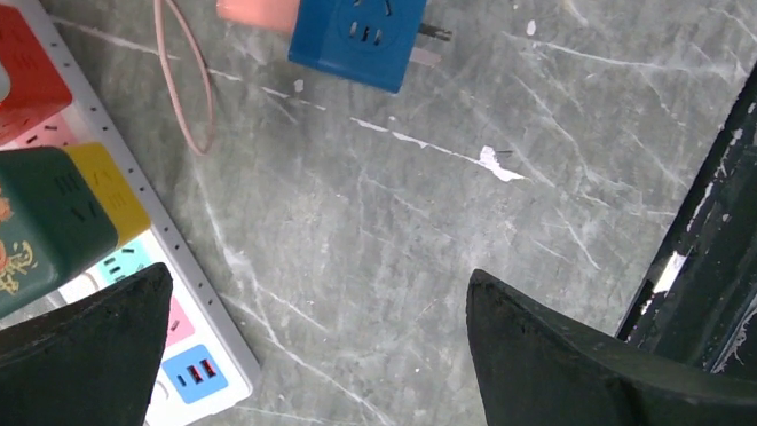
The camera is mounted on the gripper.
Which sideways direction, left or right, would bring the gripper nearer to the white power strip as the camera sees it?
left
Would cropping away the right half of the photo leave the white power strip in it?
yes
